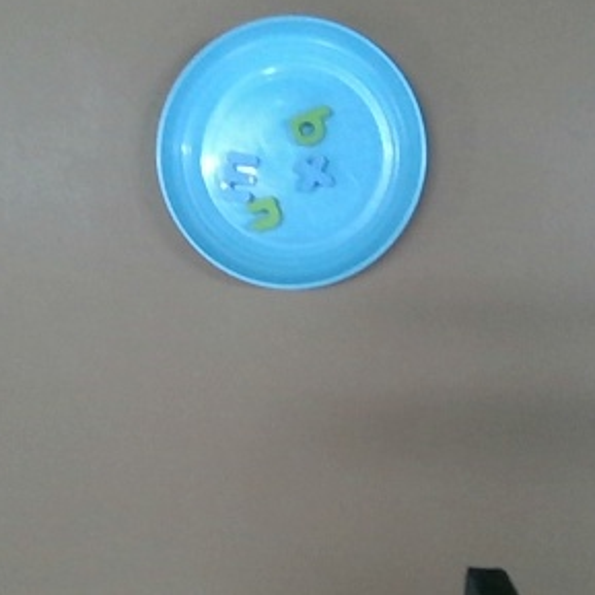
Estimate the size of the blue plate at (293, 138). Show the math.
Actual span ≈ 19.8 cm
Opposite edges: (291, 17), (291, 287)
Apparent span = 287 − 17 = 270 px
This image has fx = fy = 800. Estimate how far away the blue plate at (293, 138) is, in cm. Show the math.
Distance from the camera = focal length × actual span / apparent span = 800 × 19.8 / 270 = 58.7 cm
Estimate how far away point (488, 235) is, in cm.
62.0
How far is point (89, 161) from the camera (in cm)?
61.7
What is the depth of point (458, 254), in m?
0.621
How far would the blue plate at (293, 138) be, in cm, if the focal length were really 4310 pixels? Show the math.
Distance from the camera = focal length × actual span / apparent span = 4310 × 19.8 / 270 = 316.1 cm
